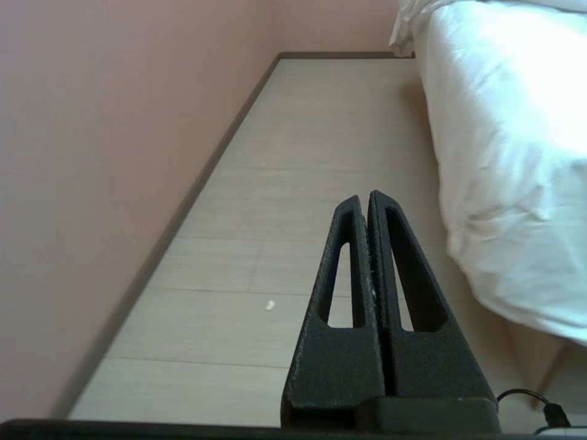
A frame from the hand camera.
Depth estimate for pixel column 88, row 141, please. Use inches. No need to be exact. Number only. 33
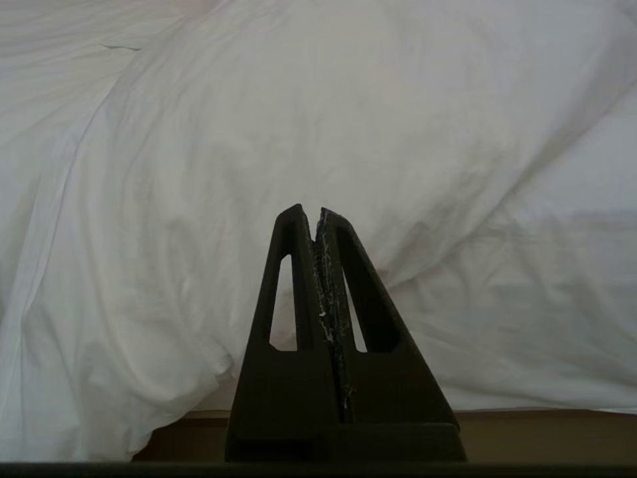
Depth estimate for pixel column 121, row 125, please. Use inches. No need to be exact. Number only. 13
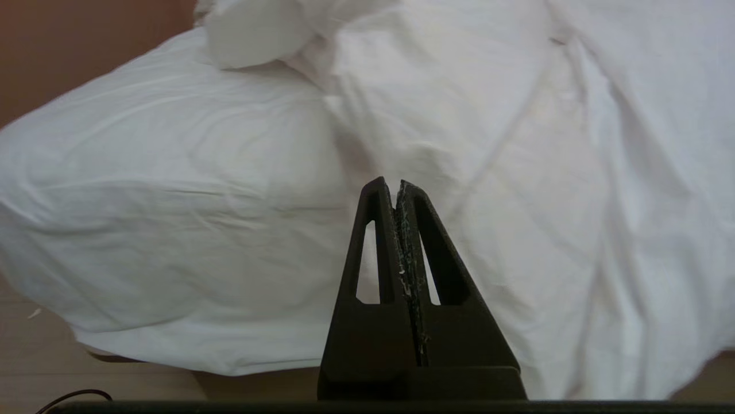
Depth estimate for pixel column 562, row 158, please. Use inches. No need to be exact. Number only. 10
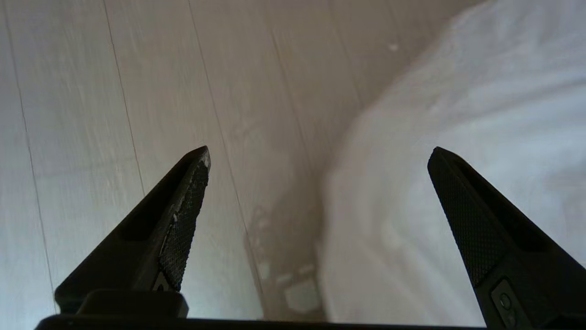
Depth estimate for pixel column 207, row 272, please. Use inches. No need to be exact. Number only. 26
